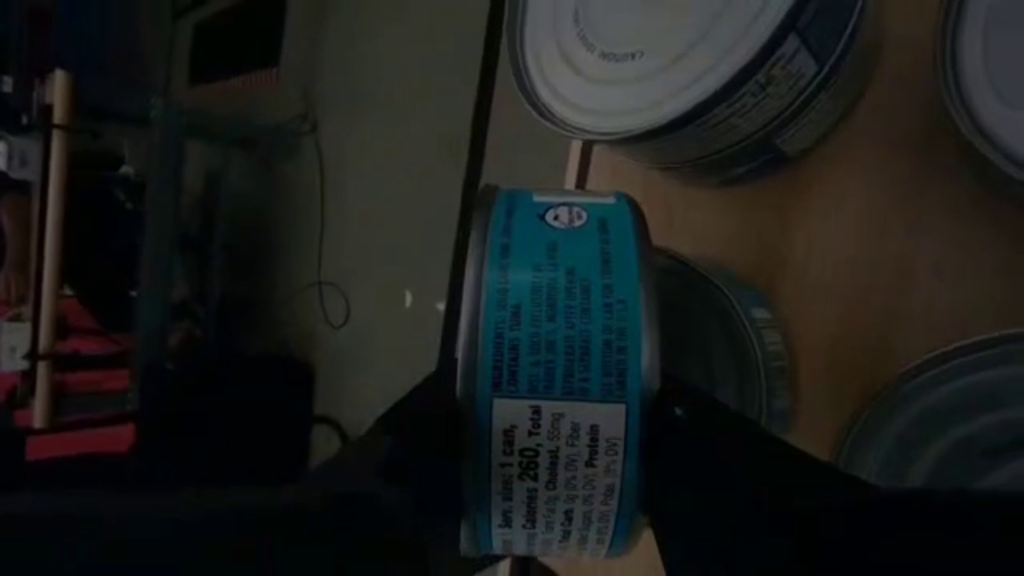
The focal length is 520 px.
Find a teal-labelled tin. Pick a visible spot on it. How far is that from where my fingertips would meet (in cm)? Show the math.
Where the fingertips would meet: at (563, 384), depth ≈ 11.0 cm
Teal-labelled tin: at (552, 368), depth ≈ 8.4 cm
Ahead = object depth - fingertip depth = 8.4 - 11.0 = -2.6 cm
Right of the fingertips ≈ -0.4 cm
Down from the fingertips ≈ -0.7 cm
Straight-line distance = sqrt(ahead^2 + right^2 + down^2) = sqrt((-2.6)^2 + (-0.4)^2 + (-0.7)^2) = 2.7 cm
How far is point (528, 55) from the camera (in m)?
0.15
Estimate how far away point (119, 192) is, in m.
2.31
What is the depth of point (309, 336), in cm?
215.7
